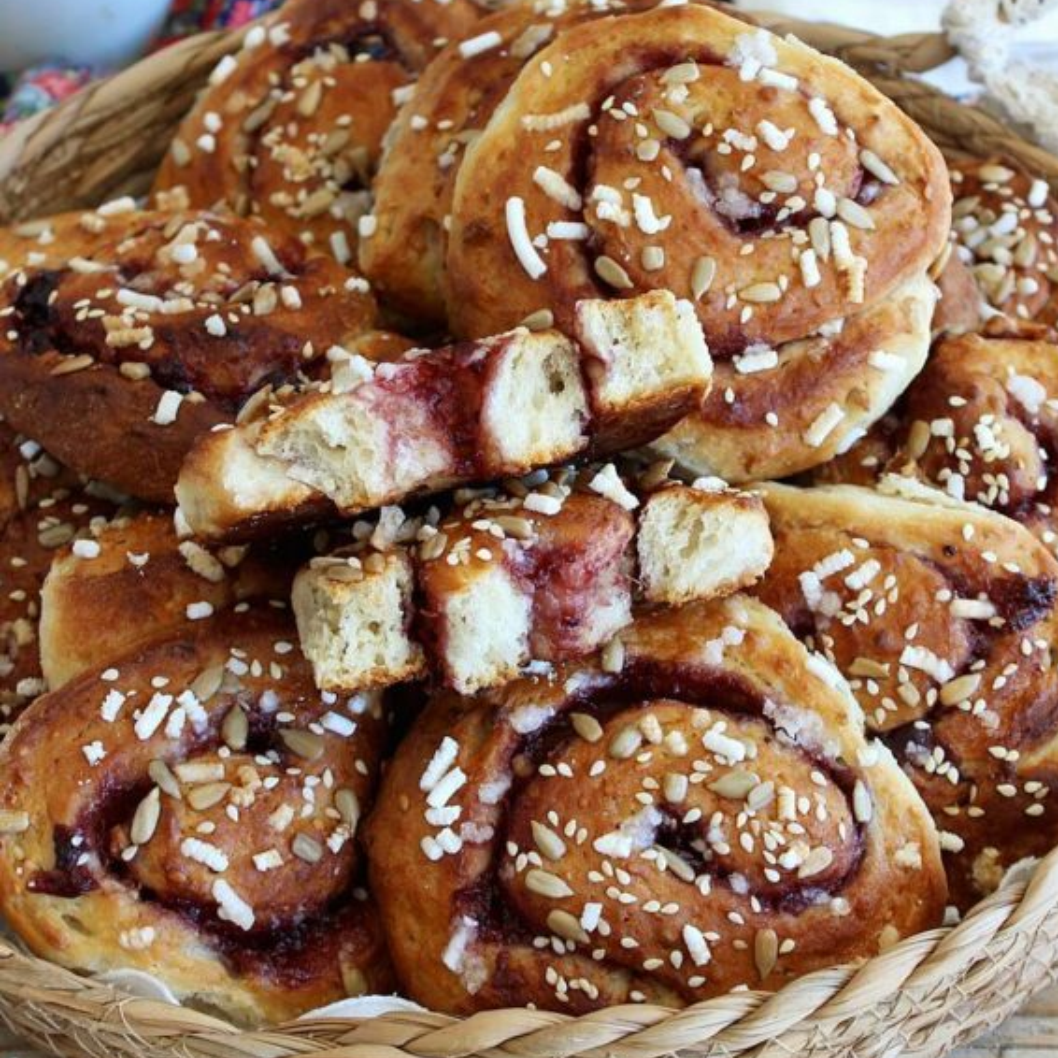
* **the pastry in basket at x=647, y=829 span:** 100 mm
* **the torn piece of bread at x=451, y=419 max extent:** 97 mm
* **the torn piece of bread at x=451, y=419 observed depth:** 556 mm
